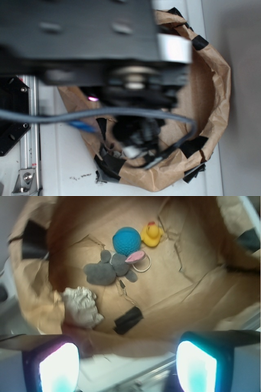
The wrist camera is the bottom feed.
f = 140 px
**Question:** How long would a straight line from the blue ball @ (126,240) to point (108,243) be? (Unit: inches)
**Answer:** 1.6 inches

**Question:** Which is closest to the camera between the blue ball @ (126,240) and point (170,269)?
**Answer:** I'd say the blue ball @ (126,240).

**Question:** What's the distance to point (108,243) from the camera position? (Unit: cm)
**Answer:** I'd estimate 21.4 centimetres.

